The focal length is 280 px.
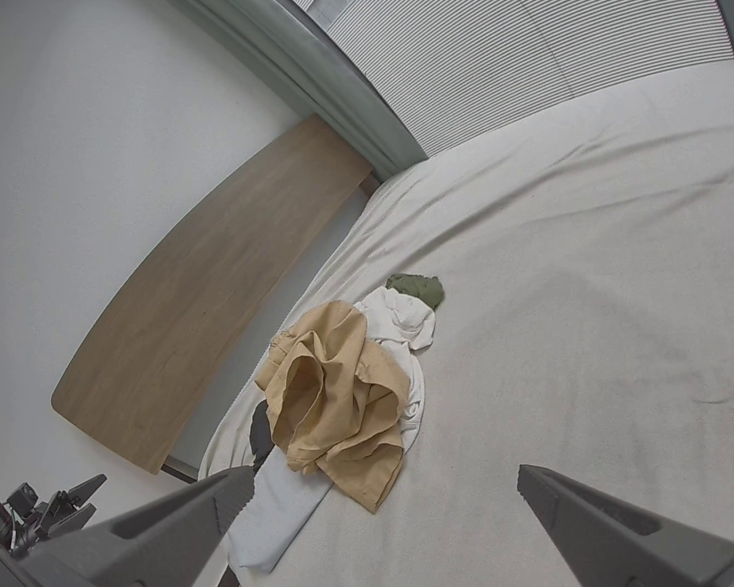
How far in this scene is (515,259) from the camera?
0.408 m

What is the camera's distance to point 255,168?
1.018m

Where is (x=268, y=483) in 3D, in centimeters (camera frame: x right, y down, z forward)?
(-17.2, 31.6, 40.5)

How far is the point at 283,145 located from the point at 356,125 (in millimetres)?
322

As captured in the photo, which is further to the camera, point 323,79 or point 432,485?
point 323,79

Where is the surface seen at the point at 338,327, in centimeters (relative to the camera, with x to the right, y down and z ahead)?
(-4.3, 5.1, 42.6)

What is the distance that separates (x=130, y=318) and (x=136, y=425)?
1.031 ft

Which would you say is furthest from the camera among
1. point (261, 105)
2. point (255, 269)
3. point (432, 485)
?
point (261, 105)

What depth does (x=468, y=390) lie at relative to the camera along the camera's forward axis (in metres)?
0.318

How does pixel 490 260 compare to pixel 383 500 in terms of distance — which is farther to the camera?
pixel 490 260

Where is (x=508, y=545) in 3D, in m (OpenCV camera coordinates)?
(0.121, 0.216, 0.170)

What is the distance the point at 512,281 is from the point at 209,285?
0.862 m

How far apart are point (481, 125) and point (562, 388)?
1.139 m

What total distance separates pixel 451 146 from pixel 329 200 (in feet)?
1.919

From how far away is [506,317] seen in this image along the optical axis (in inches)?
13.76

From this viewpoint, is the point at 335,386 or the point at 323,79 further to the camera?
the point at 323,79

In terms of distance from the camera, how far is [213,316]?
2.788 feet

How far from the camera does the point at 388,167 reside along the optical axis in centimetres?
129.1

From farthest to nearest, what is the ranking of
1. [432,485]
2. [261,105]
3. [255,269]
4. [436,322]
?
[261,105] → [255,269] → [436,322] → [432,485]

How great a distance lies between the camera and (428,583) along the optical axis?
0.184 metres

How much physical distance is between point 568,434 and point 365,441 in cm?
23.5

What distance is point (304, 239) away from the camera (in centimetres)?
108.4

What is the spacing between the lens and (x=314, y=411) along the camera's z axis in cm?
38.2
